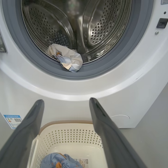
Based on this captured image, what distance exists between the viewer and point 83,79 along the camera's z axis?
1.165 feet

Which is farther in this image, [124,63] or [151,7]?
[124,63]

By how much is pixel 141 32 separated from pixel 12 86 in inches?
14.30

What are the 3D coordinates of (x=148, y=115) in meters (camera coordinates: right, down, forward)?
(0.329, 0.160, 0.626)

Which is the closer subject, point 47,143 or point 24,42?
point 24,42

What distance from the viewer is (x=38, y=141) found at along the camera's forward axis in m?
0.36

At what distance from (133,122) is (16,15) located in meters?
0.55

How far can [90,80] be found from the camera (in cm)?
35.7

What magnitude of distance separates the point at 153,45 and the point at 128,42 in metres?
0.07

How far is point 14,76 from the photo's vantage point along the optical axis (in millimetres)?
298

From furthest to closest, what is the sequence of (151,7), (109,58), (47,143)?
(47,143)
(109,58)
(151,7)

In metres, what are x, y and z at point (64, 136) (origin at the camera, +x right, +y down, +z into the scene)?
(-0.077, 0.205, 0.449)

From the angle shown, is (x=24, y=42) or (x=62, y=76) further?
(x=62, y=76)

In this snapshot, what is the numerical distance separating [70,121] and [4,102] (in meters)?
0.23

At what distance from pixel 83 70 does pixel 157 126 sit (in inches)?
19.24

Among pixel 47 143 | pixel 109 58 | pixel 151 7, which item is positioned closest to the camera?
pixel 151 7

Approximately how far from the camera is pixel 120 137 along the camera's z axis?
6.9cm

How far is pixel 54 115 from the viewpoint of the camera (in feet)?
1.39

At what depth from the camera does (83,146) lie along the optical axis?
18.78 inches

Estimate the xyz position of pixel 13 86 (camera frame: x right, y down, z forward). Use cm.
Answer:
(-20.3, 0.6, 30.9)

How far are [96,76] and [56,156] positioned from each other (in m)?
0.29

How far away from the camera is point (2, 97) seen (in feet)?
1.09

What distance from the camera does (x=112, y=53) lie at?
329 millimetres
